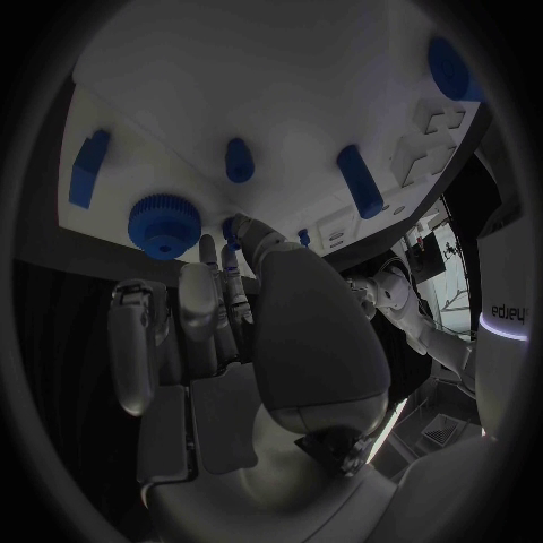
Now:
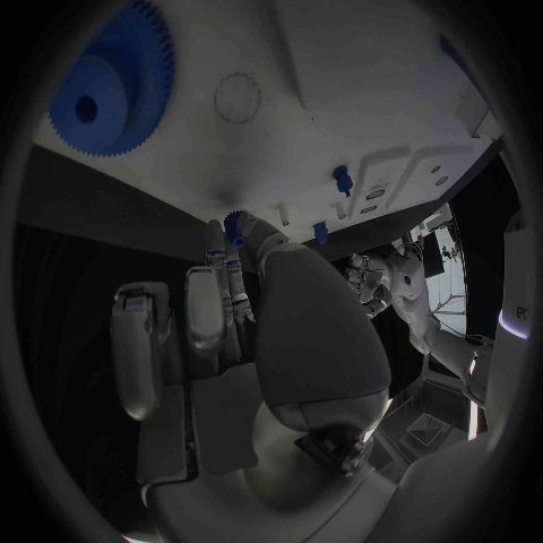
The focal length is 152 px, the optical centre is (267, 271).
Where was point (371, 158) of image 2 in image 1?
[322, 221]
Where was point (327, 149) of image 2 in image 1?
[287, 226]
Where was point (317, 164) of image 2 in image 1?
[283, 234]
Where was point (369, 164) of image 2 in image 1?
[320, 225]
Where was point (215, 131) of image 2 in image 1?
[220, 236]
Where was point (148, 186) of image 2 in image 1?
[183, 259]
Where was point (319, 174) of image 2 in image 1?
[287, 237]
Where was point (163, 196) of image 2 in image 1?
[191, 262]
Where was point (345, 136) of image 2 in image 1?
[297, 218]
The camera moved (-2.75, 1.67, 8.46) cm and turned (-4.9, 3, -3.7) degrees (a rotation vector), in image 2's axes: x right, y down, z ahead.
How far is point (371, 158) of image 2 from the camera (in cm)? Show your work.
In image 1: (322, 221)
Lens distortion: too large to triangulate
Depth ≈ 10.3 cm
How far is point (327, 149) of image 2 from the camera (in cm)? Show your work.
In image 1: (287, 226)
Lens distortion: too large to triangulate
Depth ≈ 9.9 cm
